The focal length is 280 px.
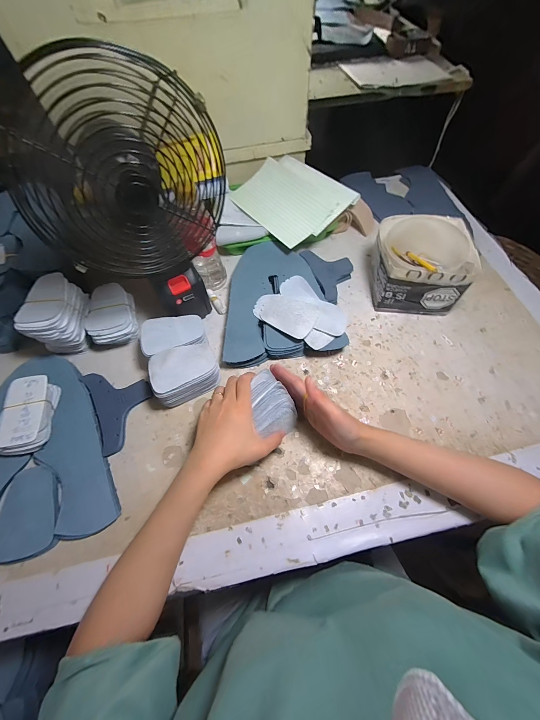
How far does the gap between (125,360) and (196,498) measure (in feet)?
0.928

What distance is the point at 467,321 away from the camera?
0.495 meters

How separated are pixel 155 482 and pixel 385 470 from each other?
315 millimetres

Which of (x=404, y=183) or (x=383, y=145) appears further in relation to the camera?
(x=383, y=145)

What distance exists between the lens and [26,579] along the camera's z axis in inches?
13.33

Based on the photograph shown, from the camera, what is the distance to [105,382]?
17.86 inches

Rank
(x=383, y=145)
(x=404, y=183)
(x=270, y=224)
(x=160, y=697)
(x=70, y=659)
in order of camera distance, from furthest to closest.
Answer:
(x=383, y=145)
(x=404, y=183)
(x=270, y=224)
(x=70, y=659)
(x=160, y=697)

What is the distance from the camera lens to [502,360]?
0.449 m

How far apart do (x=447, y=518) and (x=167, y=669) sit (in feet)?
1.121

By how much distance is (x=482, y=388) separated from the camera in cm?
42.7

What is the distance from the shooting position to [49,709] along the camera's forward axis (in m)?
0.230

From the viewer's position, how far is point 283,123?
54.7 cm

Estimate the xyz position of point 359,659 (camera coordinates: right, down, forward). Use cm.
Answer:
(6.7, 22.4, 20.9)

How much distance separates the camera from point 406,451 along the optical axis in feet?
1.116

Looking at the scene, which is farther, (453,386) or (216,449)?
(453,386)

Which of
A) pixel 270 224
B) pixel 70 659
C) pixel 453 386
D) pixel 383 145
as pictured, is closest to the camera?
pixel 70 659

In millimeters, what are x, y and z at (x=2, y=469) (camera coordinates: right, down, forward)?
(-374, 154, 389)

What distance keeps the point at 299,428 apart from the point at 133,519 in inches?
9.96

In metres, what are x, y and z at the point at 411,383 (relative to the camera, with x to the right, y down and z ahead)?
(0.223, 0.038, 0.439)

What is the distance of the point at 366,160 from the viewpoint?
1910 millimetres

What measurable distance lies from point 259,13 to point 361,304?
1.542 ft

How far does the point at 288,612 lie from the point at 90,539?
0.846ft

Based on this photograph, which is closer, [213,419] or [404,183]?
[213,419]
